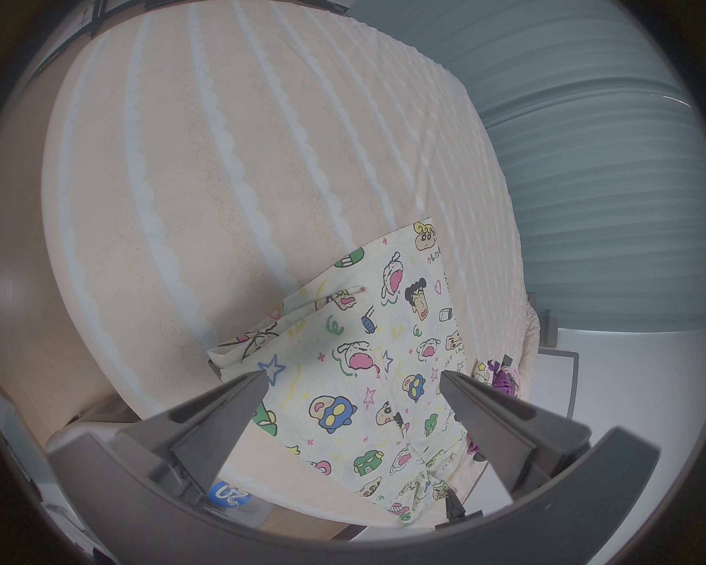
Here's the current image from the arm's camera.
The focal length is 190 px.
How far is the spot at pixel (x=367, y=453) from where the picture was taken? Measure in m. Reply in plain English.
The distance between the lens and the spot at pixel (x=367, y=453) is 0.198 metres.
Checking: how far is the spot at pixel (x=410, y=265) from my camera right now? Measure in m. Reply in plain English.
In camera coordinates, the spot at pixel (x=410, y=265) has a depth of 0.245 metres.
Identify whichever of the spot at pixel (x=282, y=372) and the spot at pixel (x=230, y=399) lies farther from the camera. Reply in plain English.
Between the spot at pixel (x=282, y=372) and the spot at pixel (x=230, y=399), the more distant from the lens is the spot at pixel (x=282, y=372).
